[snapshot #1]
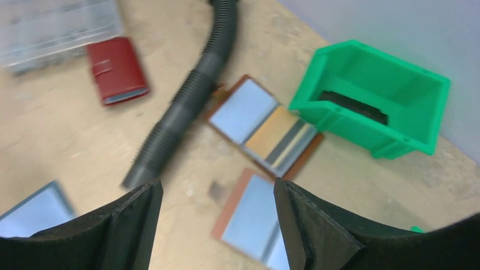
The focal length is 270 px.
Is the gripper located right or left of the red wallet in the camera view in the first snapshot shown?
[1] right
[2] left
1
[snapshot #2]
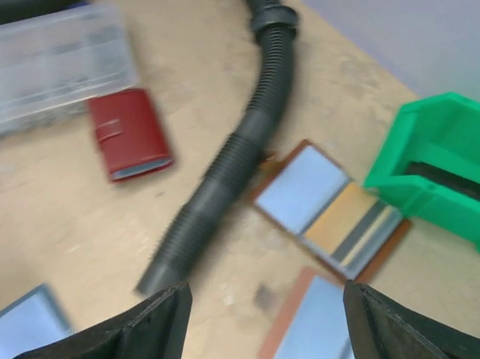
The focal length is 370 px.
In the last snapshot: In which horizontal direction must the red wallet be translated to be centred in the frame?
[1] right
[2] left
1
